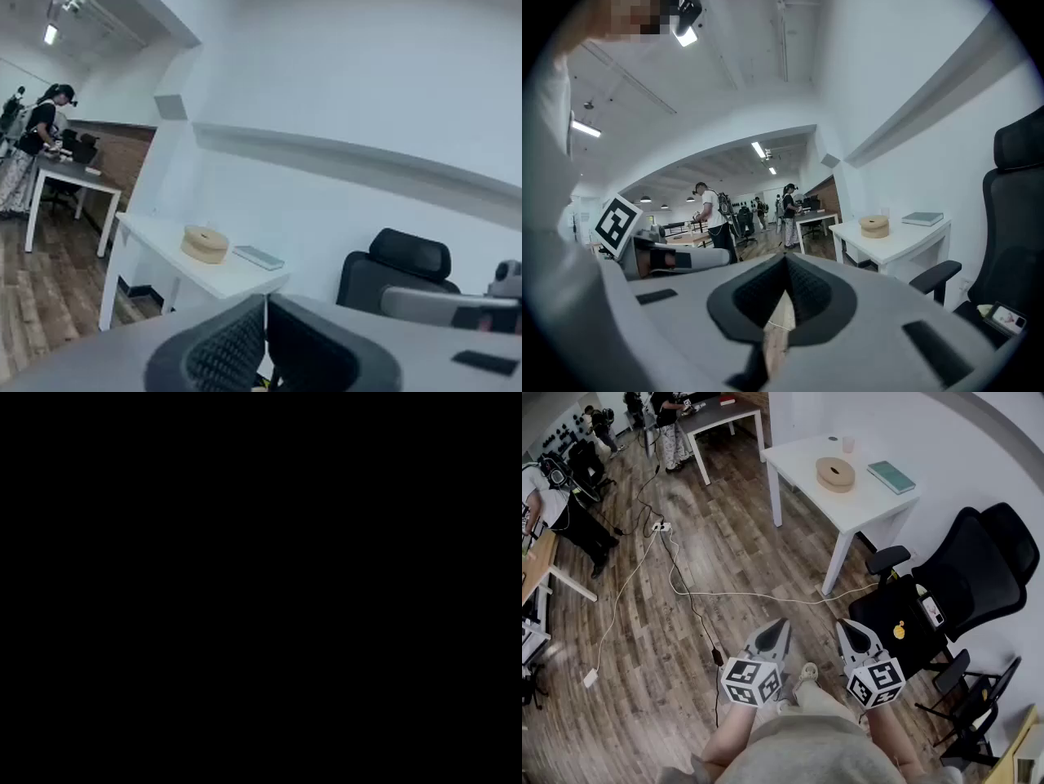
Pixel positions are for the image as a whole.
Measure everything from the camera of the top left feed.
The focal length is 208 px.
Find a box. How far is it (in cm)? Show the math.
Pixel: (207, 242)
Edges: (183, 237), (226, 252)
Span in the image = sqrt((226 - 183)^2 + (252 - 237)^2) = 46 px
True span ≈ 19.0 cm
Distance = focal length * true span / span in the image = 208 * 19.0 / 46 = 85.9 cm
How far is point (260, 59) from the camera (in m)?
1.370
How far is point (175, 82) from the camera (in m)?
1.489
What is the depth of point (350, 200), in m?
1.026
